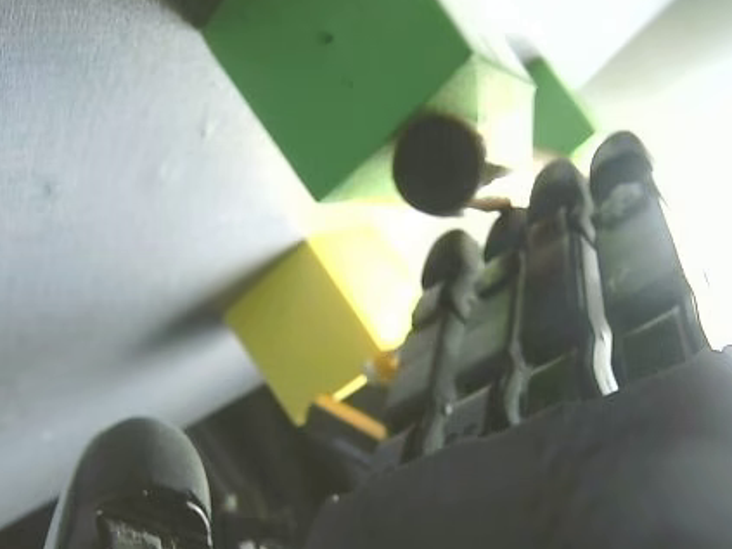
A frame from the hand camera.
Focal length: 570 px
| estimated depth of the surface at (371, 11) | 159 mm |
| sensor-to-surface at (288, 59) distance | 174 mm |
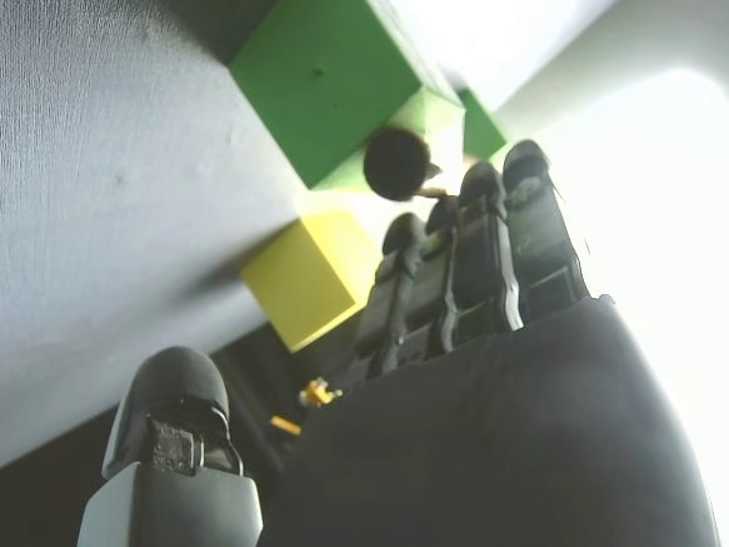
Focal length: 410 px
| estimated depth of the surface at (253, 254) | 462 mm |
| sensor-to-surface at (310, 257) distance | 446 mm |
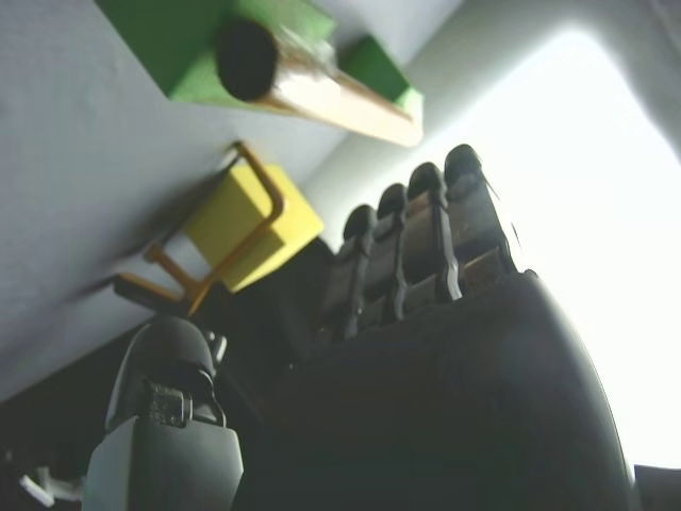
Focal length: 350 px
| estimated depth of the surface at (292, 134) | 455 mm |
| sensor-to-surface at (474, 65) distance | 526 mm |
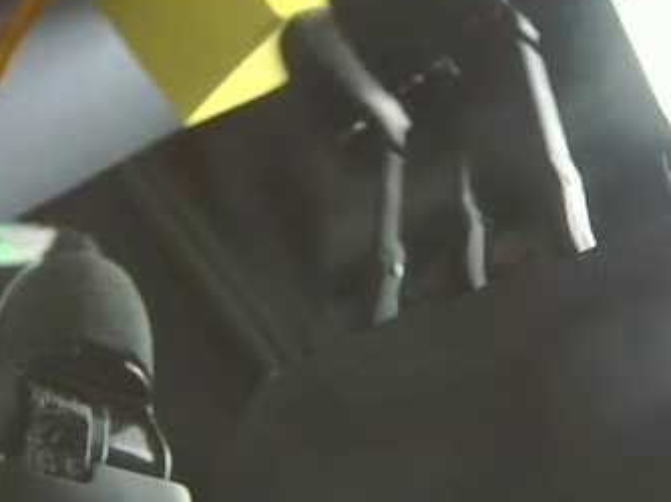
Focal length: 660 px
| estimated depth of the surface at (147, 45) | 412 mm |
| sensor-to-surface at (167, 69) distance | 412 mm |
